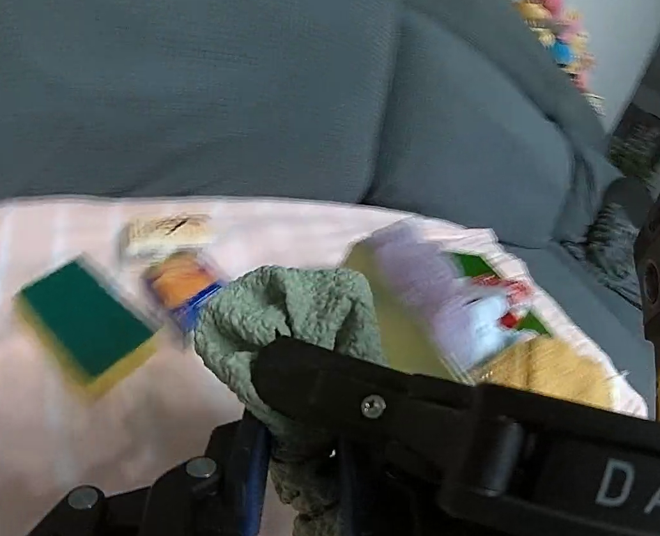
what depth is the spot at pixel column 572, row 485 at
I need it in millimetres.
44
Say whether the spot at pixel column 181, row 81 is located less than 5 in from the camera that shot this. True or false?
false
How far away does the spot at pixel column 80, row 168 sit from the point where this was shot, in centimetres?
29.9
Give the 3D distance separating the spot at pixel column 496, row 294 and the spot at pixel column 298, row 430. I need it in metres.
0.271
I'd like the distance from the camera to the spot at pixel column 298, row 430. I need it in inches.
3.7
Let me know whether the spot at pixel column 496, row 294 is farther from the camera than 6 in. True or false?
true
